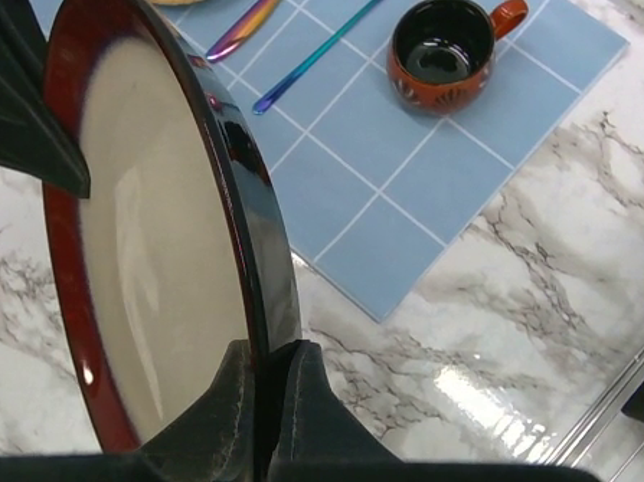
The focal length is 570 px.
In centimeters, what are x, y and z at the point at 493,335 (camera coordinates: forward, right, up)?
(44.1, 13.3, -7.4)

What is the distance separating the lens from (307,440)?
0.081 meters

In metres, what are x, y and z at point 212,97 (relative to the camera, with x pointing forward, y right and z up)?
(0.130, -0.025, 0.033)

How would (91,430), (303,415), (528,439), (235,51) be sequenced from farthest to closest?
1. (235,51)
2. (91,430)
3. (528,439)
4. (303,415)

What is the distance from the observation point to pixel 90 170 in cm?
24.4

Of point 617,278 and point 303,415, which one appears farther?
point 617,278

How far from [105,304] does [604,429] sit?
368 millimetres

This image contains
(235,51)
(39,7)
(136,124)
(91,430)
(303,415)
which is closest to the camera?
(303,415)

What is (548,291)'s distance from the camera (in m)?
0.443

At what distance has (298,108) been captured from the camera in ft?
1.629

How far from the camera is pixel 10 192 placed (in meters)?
0.517

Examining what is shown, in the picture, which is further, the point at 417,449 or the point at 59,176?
the point at 417,449

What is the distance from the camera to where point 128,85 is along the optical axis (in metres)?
0.194

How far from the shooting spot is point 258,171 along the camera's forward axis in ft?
0.443

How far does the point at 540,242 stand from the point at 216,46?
0.325 meters

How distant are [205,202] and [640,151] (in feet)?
1.335

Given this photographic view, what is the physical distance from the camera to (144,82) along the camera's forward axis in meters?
0.184

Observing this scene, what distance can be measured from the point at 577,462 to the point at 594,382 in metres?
0.062

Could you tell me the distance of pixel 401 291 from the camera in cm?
45.3

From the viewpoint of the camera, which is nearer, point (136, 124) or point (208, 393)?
point (208, 393)

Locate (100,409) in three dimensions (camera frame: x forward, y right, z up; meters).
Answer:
(0.256, -0.104, -0.079)

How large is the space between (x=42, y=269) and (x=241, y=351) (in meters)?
0.434

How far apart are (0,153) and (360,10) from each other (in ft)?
1.149
